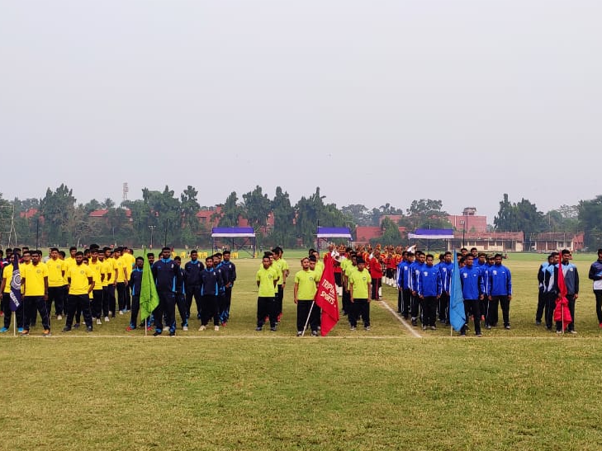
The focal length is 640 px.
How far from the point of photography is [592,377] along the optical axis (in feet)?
30.1

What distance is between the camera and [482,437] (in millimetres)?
6587

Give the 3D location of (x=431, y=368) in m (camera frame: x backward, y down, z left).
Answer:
(-10.05, 2.30, -2.09)

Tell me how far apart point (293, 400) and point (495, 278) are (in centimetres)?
782

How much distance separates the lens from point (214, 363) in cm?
1070

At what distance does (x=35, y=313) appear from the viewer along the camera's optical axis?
14837 mm

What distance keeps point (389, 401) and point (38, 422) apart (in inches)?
163

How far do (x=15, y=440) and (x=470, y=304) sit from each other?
10438mm

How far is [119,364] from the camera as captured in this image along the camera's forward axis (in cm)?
1076

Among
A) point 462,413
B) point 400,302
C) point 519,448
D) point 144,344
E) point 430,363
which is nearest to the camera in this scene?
point 519,448

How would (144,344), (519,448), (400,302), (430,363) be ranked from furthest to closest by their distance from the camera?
1. (400,302)
2. (144,344)
3. (430,363)
4. (519,448)

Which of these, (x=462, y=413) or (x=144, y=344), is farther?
(x=144, y=344)

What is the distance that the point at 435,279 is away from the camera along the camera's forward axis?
49.6 feet

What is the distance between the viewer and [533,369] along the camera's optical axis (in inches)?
382

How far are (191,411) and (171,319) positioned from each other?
689cm

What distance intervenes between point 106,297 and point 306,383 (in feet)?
31.0

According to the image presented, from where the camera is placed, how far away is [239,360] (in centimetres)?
1088

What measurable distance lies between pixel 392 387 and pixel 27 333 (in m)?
9.24

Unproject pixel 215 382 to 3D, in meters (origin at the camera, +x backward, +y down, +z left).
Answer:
(-9.29, 2.27, 1.22)

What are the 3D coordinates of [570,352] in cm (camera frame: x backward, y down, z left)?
(-1115, 230, -486)

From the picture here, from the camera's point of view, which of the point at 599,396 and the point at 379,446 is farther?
the point at 599,396

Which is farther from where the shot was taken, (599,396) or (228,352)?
(228,352)

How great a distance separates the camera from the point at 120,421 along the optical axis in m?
7.43
